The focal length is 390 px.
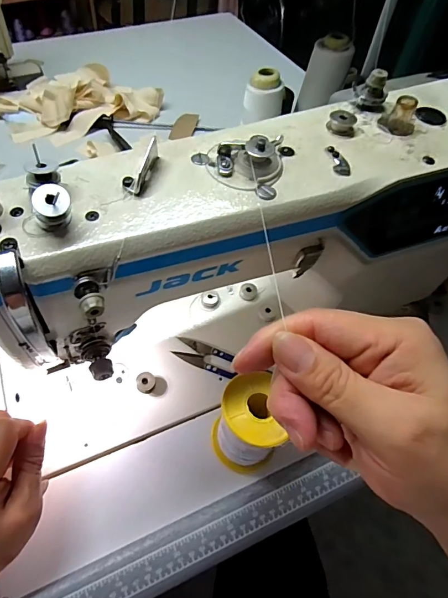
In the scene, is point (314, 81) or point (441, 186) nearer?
point (441, 186)

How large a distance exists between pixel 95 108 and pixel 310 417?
0.666 metres

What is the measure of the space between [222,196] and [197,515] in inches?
10.80

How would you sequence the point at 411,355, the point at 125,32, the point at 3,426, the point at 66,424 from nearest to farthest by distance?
the point at 411,355
the point at 3,426
the point at 66,424
the point at 125,32

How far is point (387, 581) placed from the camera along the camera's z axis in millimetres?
932

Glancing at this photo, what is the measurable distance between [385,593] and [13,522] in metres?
0.960

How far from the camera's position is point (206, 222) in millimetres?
242

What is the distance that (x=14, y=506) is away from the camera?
0.890 ft

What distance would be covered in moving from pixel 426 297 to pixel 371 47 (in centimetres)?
40.0

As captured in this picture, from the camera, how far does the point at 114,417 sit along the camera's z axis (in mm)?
388

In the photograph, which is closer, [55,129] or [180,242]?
[180,242]

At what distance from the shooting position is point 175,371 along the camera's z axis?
41.7 cm

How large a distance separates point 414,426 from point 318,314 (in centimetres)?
5.9

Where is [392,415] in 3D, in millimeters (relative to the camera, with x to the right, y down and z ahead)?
(66, 46, 167)

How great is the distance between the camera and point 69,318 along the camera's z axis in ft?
0.886

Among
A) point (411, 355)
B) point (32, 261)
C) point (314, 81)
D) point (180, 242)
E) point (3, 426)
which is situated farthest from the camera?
point (314, 81)

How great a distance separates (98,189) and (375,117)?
0.224 metres

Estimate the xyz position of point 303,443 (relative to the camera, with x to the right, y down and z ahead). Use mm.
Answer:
(35, 65, 185)

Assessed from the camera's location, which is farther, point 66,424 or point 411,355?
point 66,424

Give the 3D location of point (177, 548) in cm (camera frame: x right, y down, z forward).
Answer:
(-4.2, 21.1, 33.7)

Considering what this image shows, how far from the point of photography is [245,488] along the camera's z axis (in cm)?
36.5

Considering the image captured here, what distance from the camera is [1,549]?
0.271m

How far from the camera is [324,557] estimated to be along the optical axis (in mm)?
989
